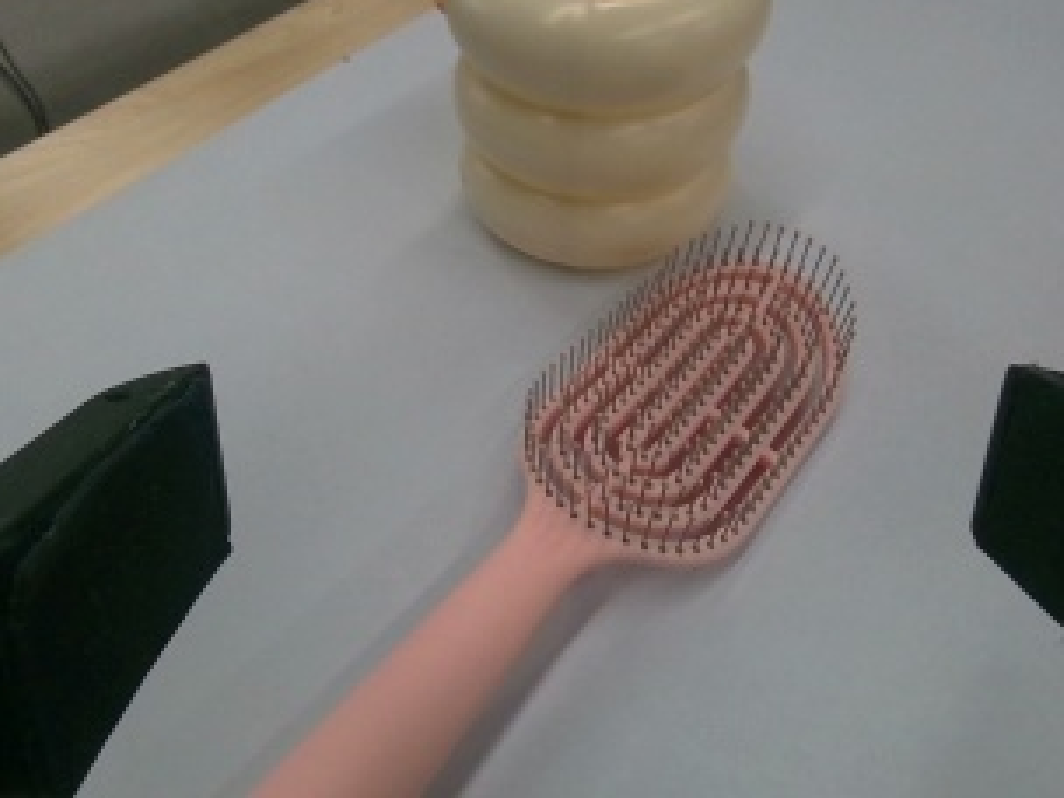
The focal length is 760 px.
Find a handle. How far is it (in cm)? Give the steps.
Pixel: (376, 750)
Edges: (401, 644), (478, 715)
Size in the image = √((478 - 401)² + (715 - 644)²) = 105 px
Real size ≈ 2.4 cm
Depth = focal length · real size / size in the image = 760 · 2.4 / 105 = 17.4 cm
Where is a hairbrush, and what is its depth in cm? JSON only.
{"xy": [680, 411], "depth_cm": 23.5}
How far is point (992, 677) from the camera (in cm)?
19.3
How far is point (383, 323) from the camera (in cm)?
27.4
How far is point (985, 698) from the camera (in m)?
0.190
